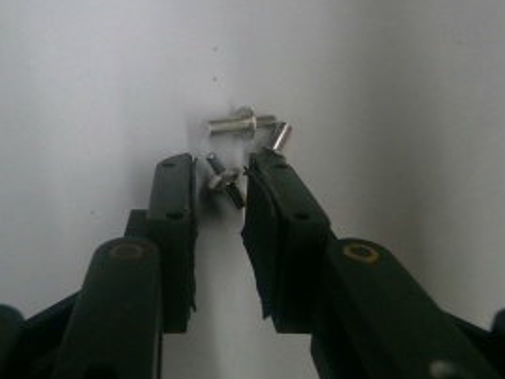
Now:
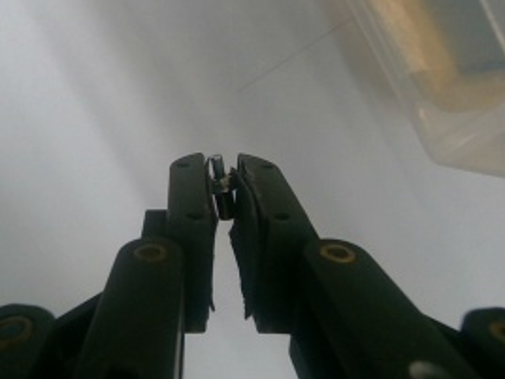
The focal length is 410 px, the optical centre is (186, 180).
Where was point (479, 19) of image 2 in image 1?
out of view
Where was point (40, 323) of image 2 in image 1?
on the gripper
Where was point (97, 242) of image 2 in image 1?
out of view
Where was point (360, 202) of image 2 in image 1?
out of view
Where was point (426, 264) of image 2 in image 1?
out of view
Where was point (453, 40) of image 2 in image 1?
out of view
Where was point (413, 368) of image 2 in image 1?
on the gripper
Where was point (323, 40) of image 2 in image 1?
out of view
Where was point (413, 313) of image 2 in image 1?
on the gripper
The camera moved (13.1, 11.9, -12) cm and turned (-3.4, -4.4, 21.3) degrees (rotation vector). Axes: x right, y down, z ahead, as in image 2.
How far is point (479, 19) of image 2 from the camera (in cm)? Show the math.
In image 1: out of view, so can't triangulate
Estimated depth: about 19.7 cm
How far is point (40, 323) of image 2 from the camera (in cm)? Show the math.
In image 1: it moves with the camera, so can't triangulate
Estimated depth: about 5.9 cm
